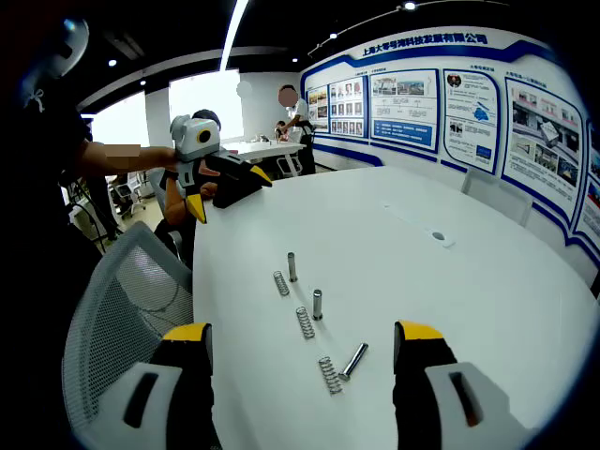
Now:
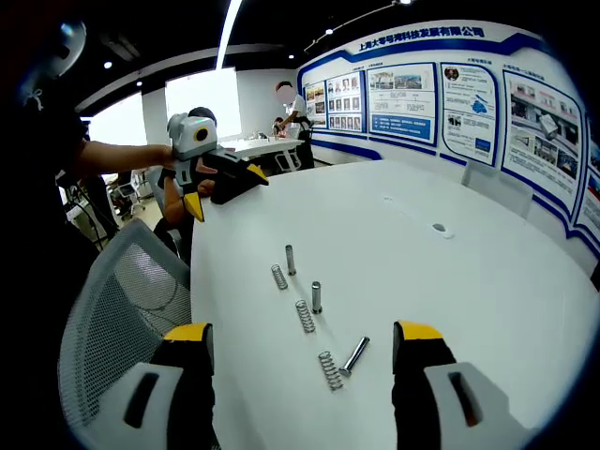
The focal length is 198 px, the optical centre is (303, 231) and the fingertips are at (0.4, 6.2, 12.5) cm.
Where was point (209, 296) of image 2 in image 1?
[210, 298]
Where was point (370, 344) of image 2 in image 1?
[369, 349]
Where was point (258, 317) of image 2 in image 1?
[259, 321]
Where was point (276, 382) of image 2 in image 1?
[276, 386]
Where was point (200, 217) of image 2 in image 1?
[202, 219]
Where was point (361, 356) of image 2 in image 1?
[360, 361]
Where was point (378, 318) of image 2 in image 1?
[377, 322]
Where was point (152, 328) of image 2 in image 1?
[152, 329]
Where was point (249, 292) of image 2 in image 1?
[251, 297]
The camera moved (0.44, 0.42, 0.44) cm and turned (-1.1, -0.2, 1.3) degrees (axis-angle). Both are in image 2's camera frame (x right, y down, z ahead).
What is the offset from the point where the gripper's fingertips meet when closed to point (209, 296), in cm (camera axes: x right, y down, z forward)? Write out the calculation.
In image 1: (210, 298)
Lens distortion: too large to triangulate
Depth by eye ≈ 30.6 cm
Right of the camera ≈ -16.5 cm
Down from the camera ≈ 11.5 cm
From the fingertips = (right, down, depth) - fingertips = (-16.5, 11.5, 30.6) - (0.4, 6.2, 12.5) = (-16.9, 5.3, 18.1) cm
If I closed now, would that point be between the fingertips? no
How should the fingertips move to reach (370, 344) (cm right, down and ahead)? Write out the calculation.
In image 1: (369, 349)
Lens distortion: too large to triangulate
Depth by eye ≈ 22.1 cm
Right of the camera ≈ 8.8 cm
Down from the camera ≈ 14.9 cm
From the fingertips = (right, down, depth) - fingertips = (8.8, 14.9, 22.1) - (0.4, 6.2, 12.5) = (8.4, 8.7, 9.6) cm
If I closed now, would that point be between the fingertips? no
